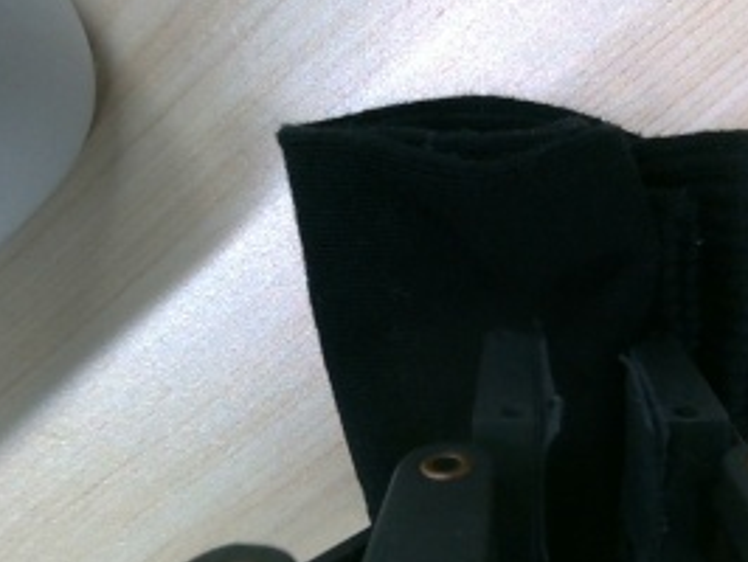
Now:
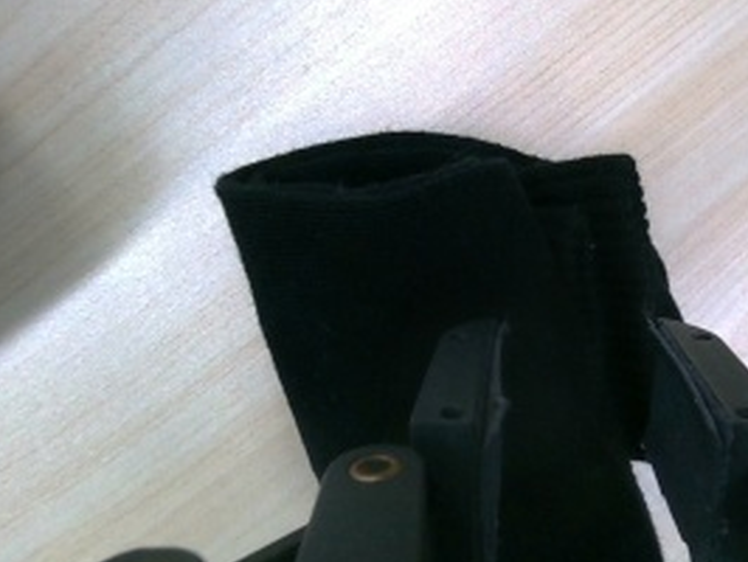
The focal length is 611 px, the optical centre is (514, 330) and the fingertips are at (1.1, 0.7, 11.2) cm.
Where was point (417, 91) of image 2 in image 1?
[563, 31]
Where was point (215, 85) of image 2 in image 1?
[342, 36]
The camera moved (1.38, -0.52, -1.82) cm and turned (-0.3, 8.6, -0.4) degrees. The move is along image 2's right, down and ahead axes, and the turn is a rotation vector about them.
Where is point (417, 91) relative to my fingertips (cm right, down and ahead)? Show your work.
In image 1: (563, 31)
Lens distortion: small
With the camera's turn undone = (563, 31) rotated by (0.3, -8.6, 0.4) degrees = (473, 27)
Shift in y = 27 - 91 = -64 px
Pixels from centre = 27 - 330 = -303 px
Depth = (focal length * move down - pixels from centre * move ahead) / shift = (611 * (-0.52) - (-303) * (-1.82)) / (-64) = (-317.72 - 551.46) / (-64) = -869.18 / (-64) = 13.6 cm
Right of the camera = (x - centre x) * depth / focal length = (417 - 514) * 13.6 / 611 = -2.2 cm
Down from the camera = (y - centre y) * depth / focal length = (91 - 330) * 13.6 / 611 = -5.3 cm
Offset = (right, down, depth) - fingertips = (-2.2, -5.3, 13.6) - (1.1, 0.7, 11.2) = (-3.3, -6.0, 2.4) cm
Between the fingers? no
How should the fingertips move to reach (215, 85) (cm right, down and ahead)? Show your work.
In image 1: (342, 36)
Lens distortion: small
With the camera's turn undone = (342, 36) rotated by (0.3, -8.6, 0.4) degrees = (239, 14)
Shift in y = 14 - 85 = -71 px
Pixels from centre = 14 - 330 = -316 px
Depth = (focal length * move down - pixels from centre * move ahead) / shift = (611 * (-0.52) - (-316) * (-1.82)) / (-71) = (-317.72 - 575.12) / (-71) = -892.84 / (-71) = 12.6 cm
Right of the camera = (x - centre x) * depth / focal length = (215 - 514) * 12.6 / 611 = -6.2 cm
Down from the camera = (y - centre y) * depth / focal length = (85 - 330) * 12.6 / 611 = -5.1 cm
Offset = (right, down, depth) - fingertips = (-6.2, -5.1, 12.6) - (1.1, 0.7, 11.2) = (-7.3, -5.8, 1.4) cm
Between the fingers? no
